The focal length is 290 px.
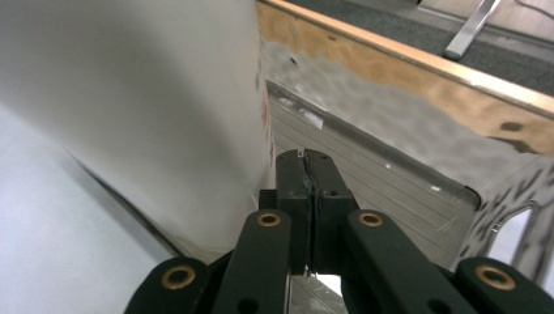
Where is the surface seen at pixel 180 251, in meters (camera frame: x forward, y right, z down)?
(0.184, -0.062, 0.062)

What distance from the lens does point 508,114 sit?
0.467ft

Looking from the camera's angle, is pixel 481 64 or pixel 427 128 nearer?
pixel 427 128

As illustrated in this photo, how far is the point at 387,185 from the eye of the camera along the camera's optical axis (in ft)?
0.65

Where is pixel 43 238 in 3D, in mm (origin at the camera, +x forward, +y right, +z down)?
(195, -161, 57)

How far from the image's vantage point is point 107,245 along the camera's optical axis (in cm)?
19.0

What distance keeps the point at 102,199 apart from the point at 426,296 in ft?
0.73

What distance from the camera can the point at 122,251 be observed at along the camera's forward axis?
0.19 m

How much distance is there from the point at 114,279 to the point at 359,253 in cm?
17.6

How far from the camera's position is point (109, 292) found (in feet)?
0.57

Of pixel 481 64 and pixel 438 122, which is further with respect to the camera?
pixel 481 64

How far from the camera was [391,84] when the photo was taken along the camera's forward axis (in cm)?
17.5

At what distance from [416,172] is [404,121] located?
0.04m

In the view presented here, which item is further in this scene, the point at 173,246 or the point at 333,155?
the point at 333,155

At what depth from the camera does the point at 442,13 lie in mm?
1316

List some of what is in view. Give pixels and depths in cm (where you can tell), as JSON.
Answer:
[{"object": "broad pale wall", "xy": [132, 98]}, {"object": "ribbed tray floor", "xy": [393, 183], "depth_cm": 19.8}]

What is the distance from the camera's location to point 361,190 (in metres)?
0.20

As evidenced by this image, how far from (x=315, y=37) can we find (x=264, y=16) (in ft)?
0.15
